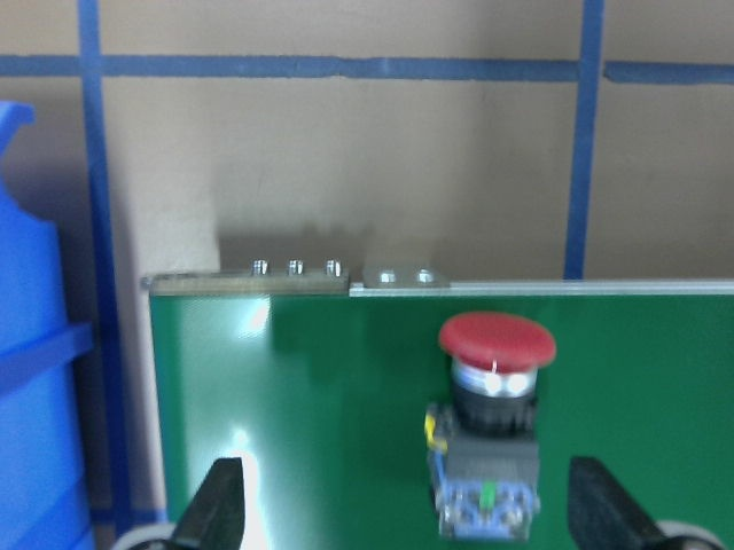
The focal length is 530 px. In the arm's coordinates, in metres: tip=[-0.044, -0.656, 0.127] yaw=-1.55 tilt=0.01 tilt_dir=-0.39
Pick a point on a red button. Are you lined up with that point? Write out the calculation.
Red button: pixel (487, 340)
Where the gripper would land: (401, 408)
Error right in the picture ≈ 0.033 m
Error up in the picture ≈ 0.028 m
Picture right, in the arm's axes = (cos(yaw), sin(yaw)) = (cos(-1.55), sin(-1.55)) = (0.021, -1.000)
Picture up, in the arm's axes = (-sin(yaw), cos(yaw)) = (1.000, 0.021)
Move = error right × picture right + error up × picture up = 0.033 × (0.021, -1.000) + 0.028 × (1.000, 0.021) = (0.029, -0.032) m
New position = tip + move = (-0.044, -0.656) + (0.029, -0.032) = (-0.015, -0.688) m
Distance to move = √(0.029² + (-0.032)²) = 0.043 m
Lined up (within 0.02 m)? 0.043 ≥ 0.02, so no
